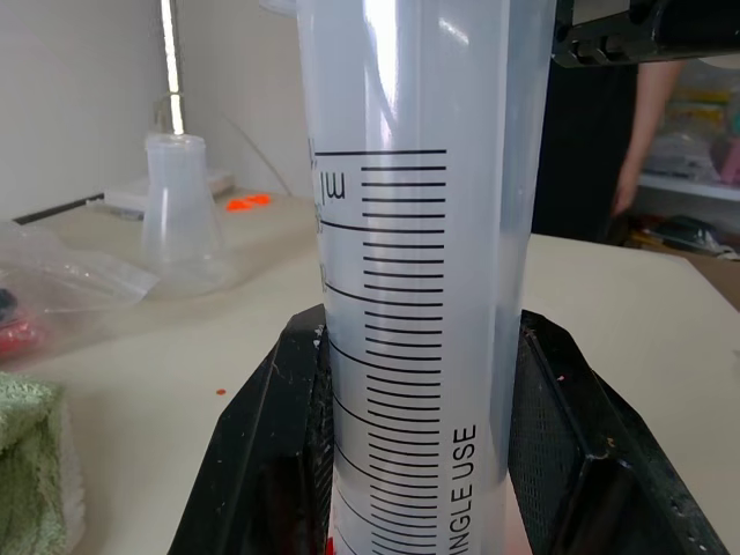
Q1. From this vantage point, how far off is the point at (501, 345) (cm)? Just the number.
A1. 7.2

Q2. Check which of the point at (413, 480) and the point at (53, 517) is farther from the camera.
A2. point at (53, 517)

Q3. What is the depth value of the point at (349, 475) (cm)? Just the number.
A3. 8.3

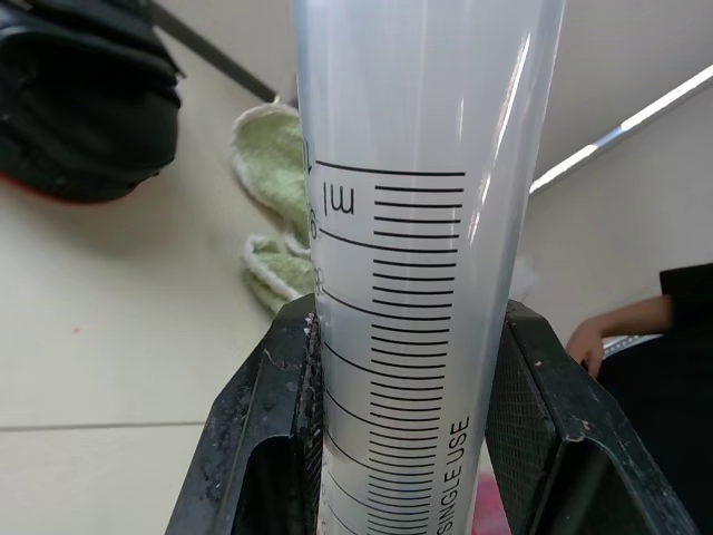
Q4. From this vantage point, how far off is the point at (677, 307) (cm)? Just the number.
A4. 92.3

Q5. Check which of the point at (539, 429) and the point at (58, 203) is farther from the camera.
A5. point at (58, 203)

Q6. What is the depth value of the point at (142, 69) (cm)? Just the number.
A6. 24.5

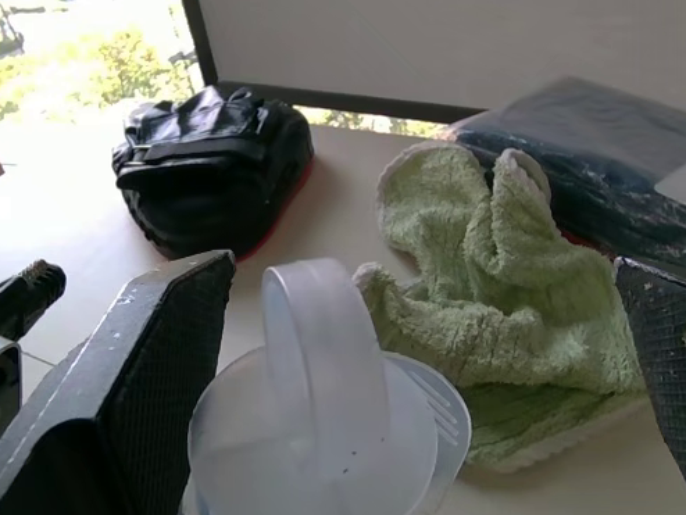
Q7. From this vantage point, how far off is the point at (311, 46) (cm)? Just the number.
A7. 80.7

Q8. Check which of the point at (403, 451) and the point at (474, 383) is farther from the camera.
A8. point at (474, 383)

Q9. What is the depth value of the point at (139, 253) (cm)? Just the number.
A9. 50.2

